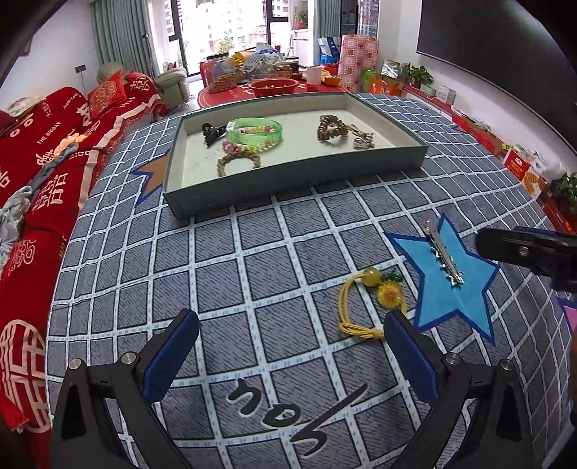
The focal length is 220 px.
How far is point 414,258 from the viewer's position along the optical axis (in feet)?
0.531

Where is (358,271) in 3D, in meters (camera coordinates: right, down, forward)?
(0.049, 0.018, 0.157)

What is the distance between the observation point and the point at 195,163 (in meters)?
0.245

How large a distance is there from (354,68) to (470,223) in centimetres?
259.6

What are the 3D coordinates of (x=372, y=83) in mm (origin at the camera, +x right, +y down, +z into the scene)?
(878, -1760, 1804)

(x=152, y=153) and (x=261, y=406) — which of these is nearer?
(x=261, y=406)

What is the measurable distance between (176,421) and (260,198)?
195 millimetres

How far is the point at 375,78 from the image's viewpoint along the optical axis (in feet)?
5.771

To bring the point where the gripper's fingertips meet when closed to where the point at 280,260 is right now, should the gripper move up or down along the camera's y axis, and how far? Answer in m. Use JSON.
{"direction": "up", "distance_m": 0.025}

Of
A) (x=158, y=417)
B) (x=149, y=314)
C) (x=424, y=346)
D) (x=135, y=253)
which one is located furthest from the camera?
(x=135, y=253)

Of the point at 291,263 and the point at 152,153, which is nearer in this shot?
the point at 291,263

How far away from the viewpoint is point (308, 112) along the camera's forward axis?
1.077 feet

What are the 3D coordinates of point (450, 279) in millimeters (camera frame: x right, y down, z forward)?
(131, 26, 148)

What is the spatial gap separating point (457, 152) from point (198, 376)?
45.6cm

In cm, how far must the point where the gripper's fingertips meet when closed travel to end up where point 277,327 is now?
1.9

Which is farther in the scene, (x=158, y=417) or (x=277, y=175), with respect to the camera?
(x=277, y=175)

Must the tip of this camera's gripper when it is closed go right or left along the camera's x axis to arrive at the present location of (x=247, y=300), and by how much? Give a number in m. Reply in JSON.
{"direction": "left", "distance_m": 0.029}

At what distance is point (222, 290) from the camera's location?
150mm

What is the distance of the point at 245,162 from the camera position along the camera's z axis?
0.234 meters

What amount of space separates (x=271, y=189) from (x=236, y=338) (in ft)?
0.428

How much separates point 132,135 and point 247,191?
383mm

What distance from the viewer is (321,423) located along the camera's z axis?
0.098 m

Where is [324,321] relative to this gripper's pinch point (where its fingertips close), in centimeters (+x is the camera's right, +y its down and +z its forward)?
(2.1, 1.3, 0.5)

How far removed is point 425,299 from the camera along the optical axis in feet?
0.462

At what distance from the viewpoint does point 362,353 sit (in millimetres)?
122

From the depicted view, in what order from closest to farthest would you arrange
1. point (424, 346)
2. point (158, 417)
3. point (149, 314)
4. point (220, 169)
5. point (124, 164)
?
point (424, 346) < point (158, 417) < point (149, 314) < point (220, 169) < point (124, 164)
